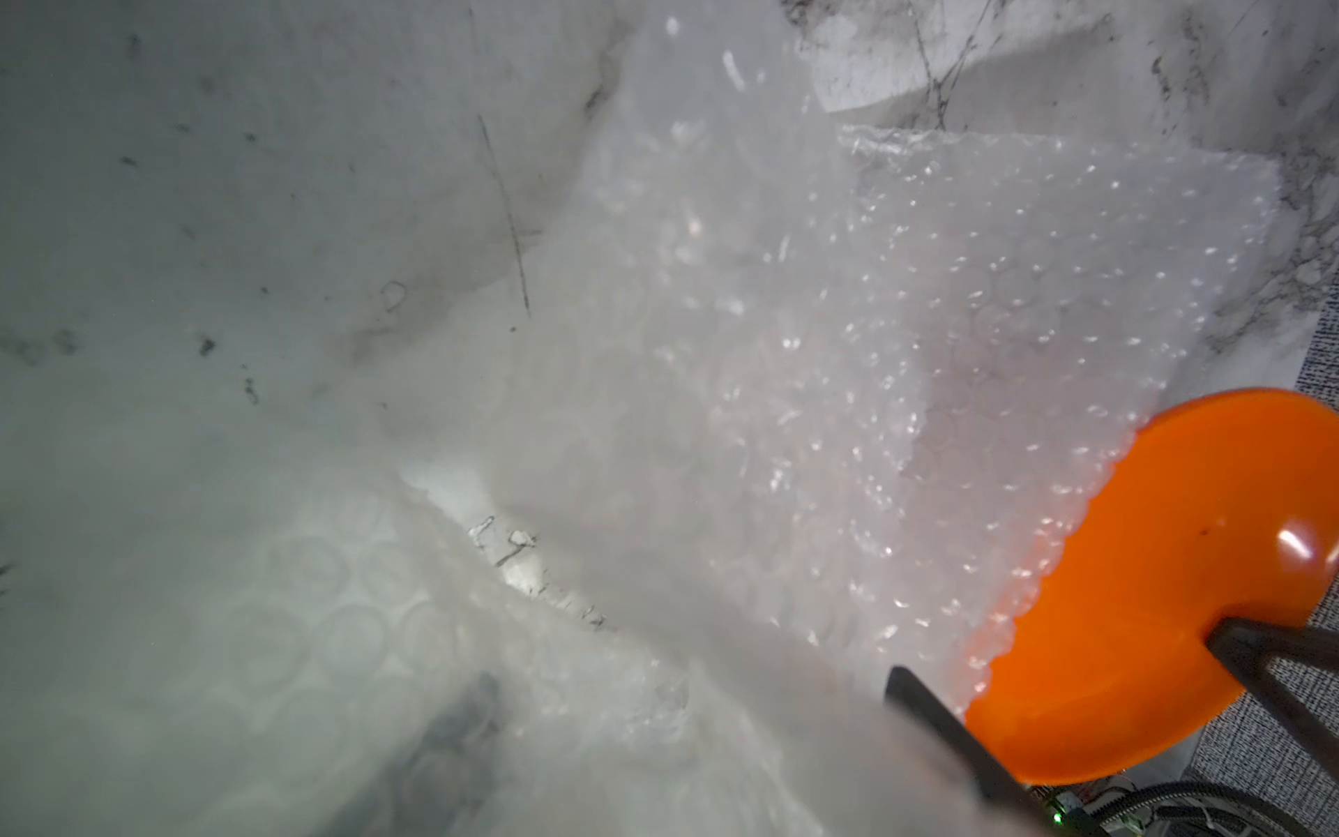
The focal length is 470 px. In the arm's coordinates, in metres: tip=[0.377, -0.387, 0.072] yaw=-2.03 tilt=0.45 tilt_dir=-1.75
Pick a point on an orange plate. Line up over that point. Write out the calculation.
Orange plate: pixel (1206, 536)
Going straight down, the gripper lands at: (603, 539)
Gap right in the image ≈ 0.179 m
Gap up in the image ≈ -0.003 m
Image right, in the arm's axes = (cos(yaw), sin(yaw)) = (cos(-2.03), sin(-2.03)) = (-0.443, -0.896)
Image up, in the arm's axes = (-sin(yaw), cos(yaw)) = (0.896, -0.443)
Move = gap right × image right + gap up × image up = 0.179 × (-0.443, -0.896) + (-0.003) × (0.896, -0.443) = (-0.082, -0.159) m
Goal = tip + move = (0.377, -0.387) + (-0.082, -0.159) = (0.295, -0.546) m
Distance to move = √((-0.082)² + (-0.159)²) = 0.179 m
Already lined up (within 0.02 m)? 0.179 ≥ 0.02, so no
